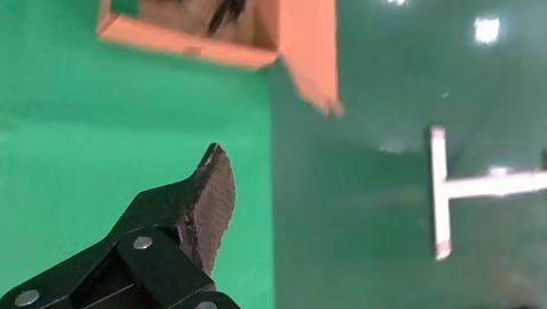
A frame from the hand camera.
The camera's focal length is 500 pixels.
**Question:** Now find how far point (474, 70) is from point (256, 63). Answer in m.
**Answer:** 0.501

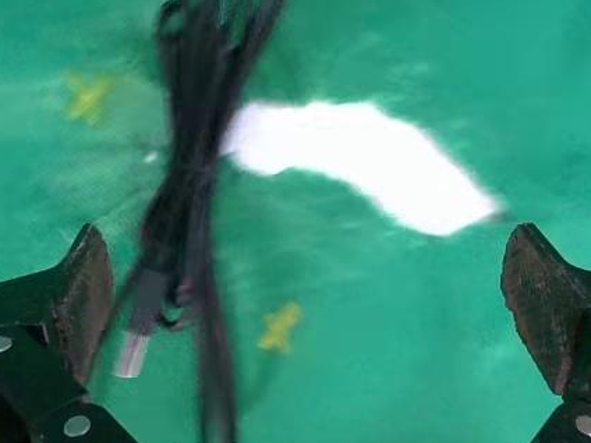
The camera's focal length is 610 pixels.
**Question:** Now find how far point (280, 73) is from point (264, 174). Answer in m.
**Answer:** 0.035

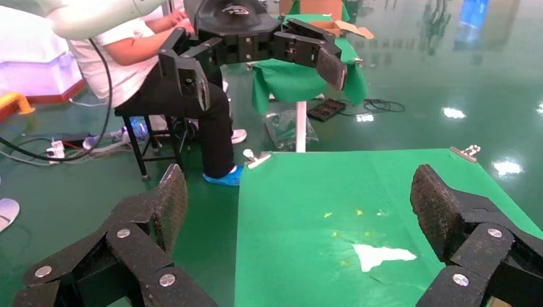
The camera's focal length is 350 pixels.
**Question:** Now find how far point (269, 291) is from point (343, 267). Answer in m.
**Answer:** 0.139

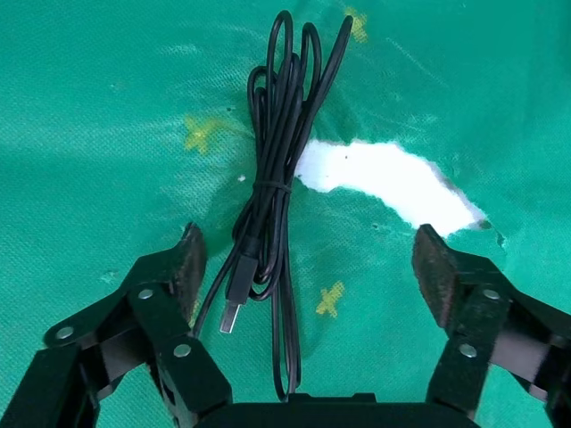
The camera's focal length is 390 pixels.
**Question:** Now find how far point (432, 194) is from point (56, 302). Answer in m.
**Answer:** 0.172

